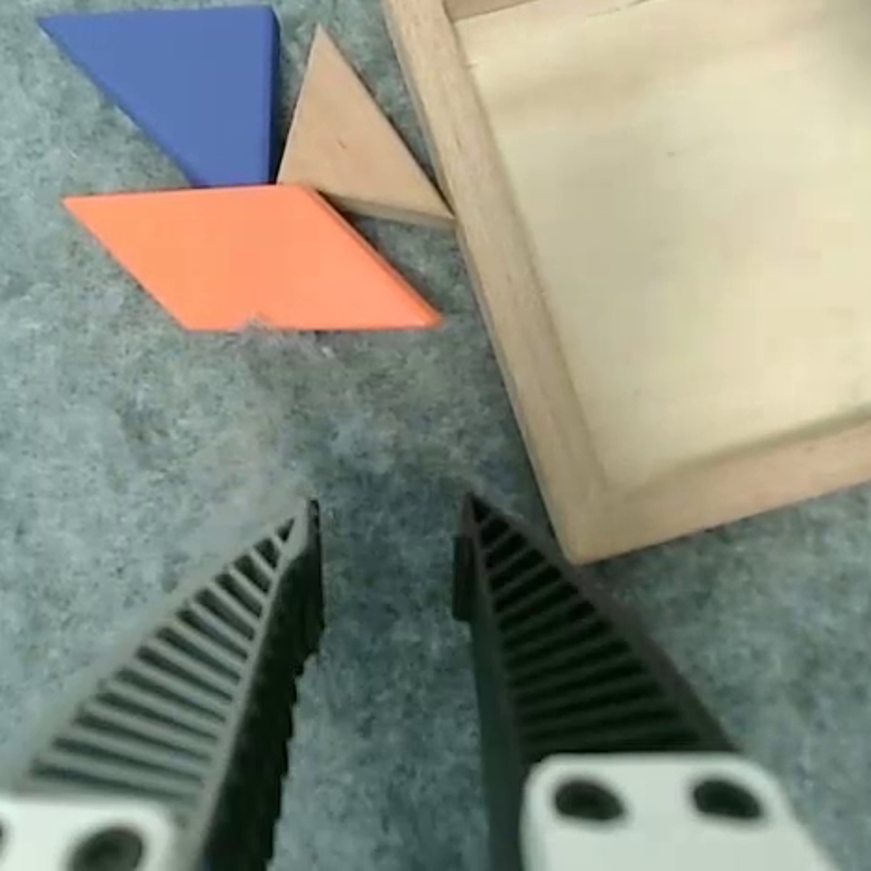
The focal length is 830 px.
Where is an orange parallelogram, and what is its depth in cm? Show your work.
Location: (256, 254)
Endpoints: (252, 188), (253, 323)
Apparent size = sqrt((253 - 252)**2 + (323 - 188)**2) = 135 px
Physical size ~ 2.3 cm
Depth = focal length * physical size / apparent size = 830 * 2.3 / 135 = 14.1 cm
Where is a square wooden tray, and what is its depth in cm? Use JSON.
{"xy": [723, 189], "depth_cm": 15.2}
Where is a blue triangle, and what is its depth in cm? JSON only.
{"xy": [191, 75], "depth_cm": 15.4}
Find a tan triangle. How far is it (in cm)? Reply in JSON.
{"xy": [347, 152], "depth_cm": 15.1}
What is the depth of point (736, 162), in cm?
15.3
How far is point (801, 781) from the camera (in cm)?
13.3
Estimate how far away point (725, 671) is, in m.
0.136
